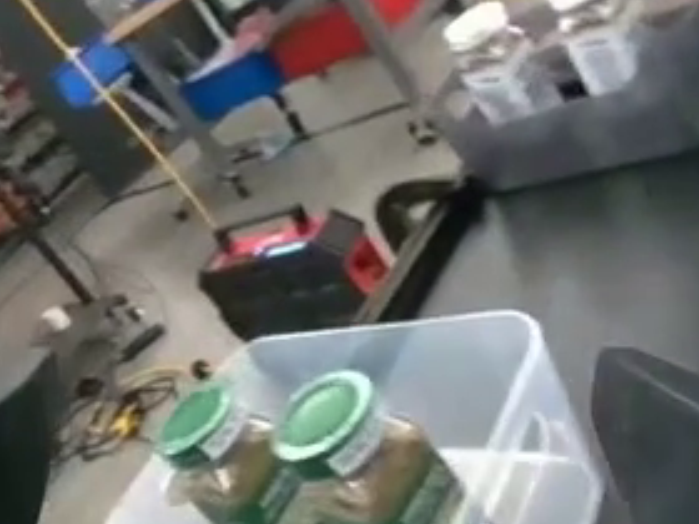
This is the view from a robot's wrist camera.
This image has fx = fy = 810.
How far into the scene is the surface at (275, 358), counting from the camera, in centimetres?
44.6
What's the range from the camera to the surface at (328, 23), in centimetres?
324.4
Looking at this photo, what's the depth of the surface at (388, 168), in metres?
3.247
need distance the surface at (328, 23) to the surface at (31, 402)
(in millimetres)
3302
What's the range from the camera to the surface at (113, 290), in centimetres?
403.7
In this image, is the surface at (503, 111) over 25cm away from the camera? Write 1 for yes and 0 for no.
1
